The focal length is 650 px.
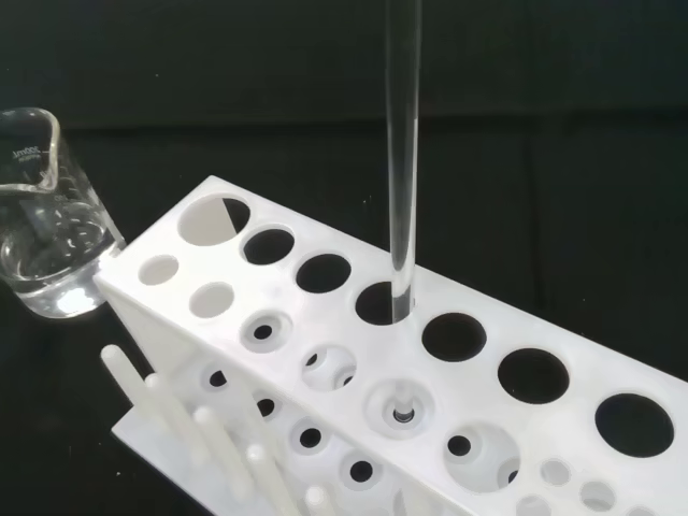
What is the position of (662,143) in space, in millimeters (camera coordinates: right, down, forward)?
(189, -70, 398)

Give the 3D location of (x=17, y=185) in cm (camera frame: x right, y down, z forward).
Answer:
(-15.1, -3.4, 30.5)

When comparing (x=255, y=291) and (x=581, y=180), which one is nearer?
(x=255, y=291)

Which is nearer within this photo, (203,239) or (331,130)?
(203,239)

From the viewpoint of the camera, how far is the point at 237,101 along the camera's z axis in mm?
495

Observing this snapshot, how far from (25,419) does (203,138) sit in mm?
225

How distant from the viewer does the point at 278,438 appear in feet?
0.976

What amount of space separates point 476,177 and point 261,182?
0.138 metres

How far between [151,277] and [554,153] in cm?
25.9

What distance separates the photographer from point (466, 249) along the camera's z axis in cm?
36.4

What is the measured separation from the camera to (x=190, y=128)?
480 millimetres

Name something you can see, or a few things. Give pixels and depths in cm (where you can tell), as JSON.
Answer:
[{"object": "white test tube rack", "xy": [452, 409], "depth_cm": 20.3}, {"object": "clear glass rod", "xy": [403, 161]}]

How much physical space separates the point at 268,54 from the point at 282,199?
6.95 inches

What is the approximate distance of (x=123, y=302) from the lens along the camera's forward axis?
0.266m

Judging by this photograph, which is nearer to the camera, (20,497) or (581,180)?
(20,497)

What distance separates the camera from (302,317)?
0.237 m

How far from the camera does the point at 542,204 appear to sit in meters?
0.378

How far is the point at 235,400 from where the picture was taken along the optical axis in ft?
1.033
